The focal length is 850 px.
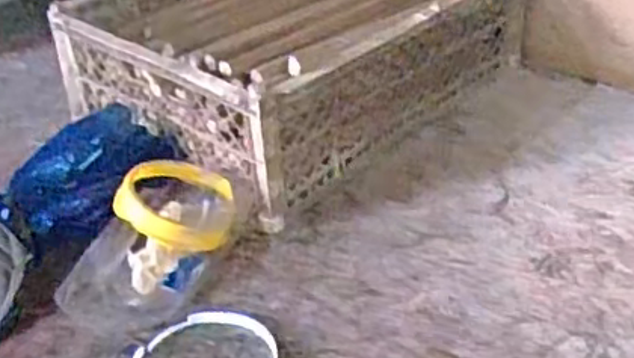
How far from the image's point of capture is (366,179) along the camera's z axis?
0.83 m

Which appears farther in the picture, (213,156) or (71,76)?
(71,76)

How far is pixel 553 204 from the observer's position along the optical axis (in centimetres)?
75.5

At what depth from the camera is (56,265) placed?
678 millimetres

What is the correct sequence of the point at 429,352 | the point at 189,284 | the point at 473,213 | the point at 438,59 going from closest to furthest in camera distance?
1. the point at 429,352
2. the point at 189,284
3. the point at 473,213
4. the point at 438,59

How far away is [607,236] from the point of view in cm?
71.5

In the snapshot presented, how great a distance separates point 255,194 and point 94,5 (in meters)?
0.29

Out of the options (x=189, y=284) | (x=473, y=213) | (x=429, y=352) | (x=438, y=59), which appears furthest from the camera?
(x=438, y=59)

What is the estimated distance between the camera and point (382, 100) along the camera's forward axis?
802 mm

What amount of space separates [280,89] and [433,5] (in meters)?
0.20

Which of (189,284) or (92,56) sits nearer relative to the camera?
(189,284)

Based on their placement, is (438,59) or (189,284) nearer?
(189,284)

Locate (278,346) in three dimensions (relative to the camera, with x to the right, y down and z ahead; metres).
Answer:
(-0.028, 0.121, 0.623)

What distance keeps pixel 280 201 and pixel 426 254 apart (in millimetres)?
137

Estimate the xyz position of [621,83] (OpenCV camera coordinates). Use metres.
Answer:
(0.326, -0.102, 0.897)

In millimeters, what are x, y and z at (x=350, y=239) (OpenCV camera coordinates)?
(30, 52, 735)

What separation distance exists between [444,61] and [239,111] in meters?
0.24

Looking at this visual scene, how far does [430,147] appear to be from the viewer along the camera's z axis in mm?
833

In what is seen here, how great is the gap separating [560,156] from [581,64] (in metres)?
0.17

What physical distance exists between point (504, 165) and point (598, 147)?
96 mm

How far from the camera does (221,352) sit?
627 mm

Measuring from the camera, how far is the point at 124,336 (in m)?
0.65

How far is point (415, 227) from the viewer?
2.409ft
